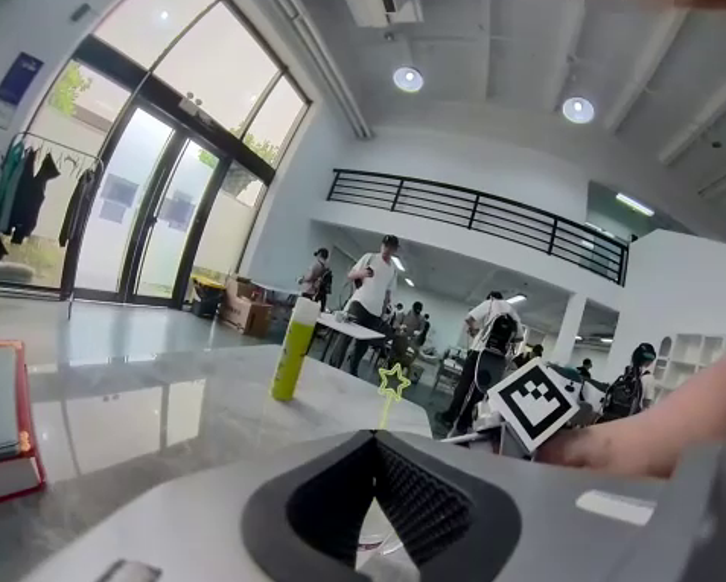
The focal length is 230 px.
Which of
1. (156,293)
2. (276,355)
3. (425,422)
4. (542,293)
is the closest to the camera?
(425,422)

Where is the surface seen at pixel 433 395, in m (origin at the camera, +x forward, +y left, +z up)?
(3.276, -1.100, -1.625)

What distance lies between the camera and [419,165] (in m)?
4.500

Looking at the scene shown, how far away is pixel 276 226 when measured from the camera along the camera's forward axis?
412.0cm

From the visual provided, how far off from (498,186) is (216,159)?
482.1 centimetres

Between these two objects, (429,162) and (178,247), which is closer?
(178,247)

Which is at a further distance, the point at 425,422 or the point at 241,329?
the point at 241,329

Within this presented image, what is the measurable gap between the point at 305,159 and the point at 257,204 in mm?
1285

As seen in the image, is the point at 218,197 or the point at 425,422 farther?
the point at 218,197

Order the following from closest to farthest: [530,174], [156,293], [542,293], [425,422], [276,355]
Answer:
[425,422] → [276,355] → [156,293] → [530,174] → [542,293]

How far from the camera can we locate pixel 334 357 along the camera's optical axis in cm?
255.3

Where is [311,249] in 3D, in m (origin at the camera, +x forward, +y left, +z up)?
(5.217, 1.180, 0.968)

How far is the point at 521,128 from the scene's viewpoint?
3.813 meters

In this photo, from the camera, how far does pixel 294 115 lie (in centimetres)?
397.0

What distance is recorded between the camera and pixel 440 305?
7.259 metres

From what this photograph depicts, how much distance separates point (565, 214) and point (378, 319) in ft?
13.529

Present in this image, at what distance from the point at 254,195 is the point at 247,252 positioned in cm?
101.7

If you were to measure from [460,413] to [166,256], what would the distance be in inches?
167.92

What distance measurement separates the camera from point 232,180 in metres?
3.318

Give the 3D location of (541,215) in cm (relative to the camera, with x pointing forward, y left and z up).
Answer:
(356.2, -325.7, 147.9)

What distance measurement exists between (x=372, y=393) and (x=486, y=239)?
3.881 meters

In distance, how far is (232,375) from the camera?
0.509 meters

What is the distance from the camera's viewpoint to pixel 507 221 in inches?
147.99
